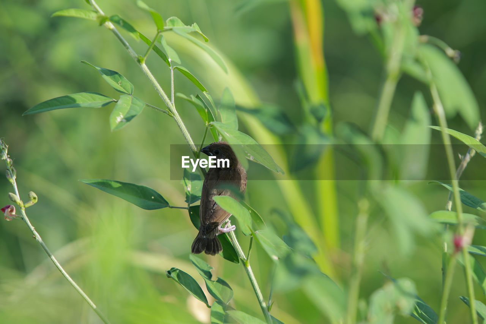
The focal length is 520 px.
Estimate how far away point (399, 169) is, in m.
0.43
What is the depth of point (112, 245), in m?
0.70
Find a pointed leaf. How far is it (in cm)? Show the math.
Location: (71, 102)
Edge pixels: (22, 114), (112, 98)
Size in the image = sqrt((112 - 22)^2 + (114 - 98)^2) = 91 px
Real size ≈ 8.5 cm
Depth = focal length * real size / size in the image = 520 * 8.5 / 91 = 48.6 cm
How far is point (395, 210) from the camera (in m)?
0.37
